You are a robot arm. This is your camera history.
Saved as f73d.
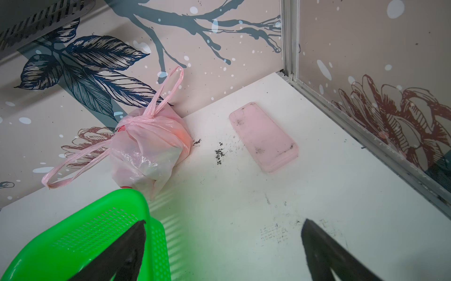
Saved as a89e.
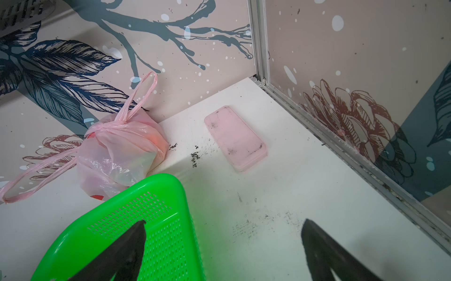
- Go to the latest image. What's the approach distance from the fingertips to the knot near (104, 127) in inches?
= 11.8
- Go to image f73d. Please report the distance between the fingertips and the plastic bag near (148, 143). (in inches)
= 12.4
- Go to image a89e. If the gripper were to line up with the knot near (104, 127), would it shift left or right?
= left
